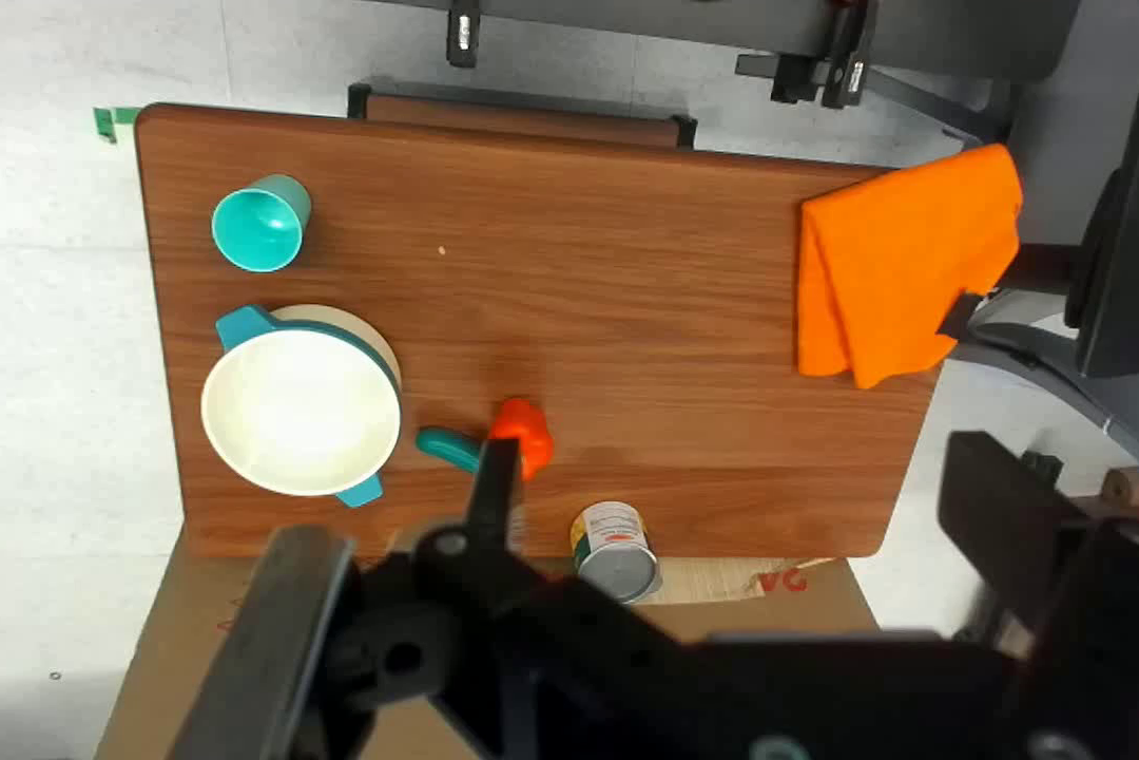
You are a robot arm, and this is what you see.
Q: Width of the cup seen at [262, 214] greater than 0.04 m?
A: Yep.
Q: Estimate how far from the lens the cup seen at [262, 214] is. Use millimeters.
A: ~462 mm.
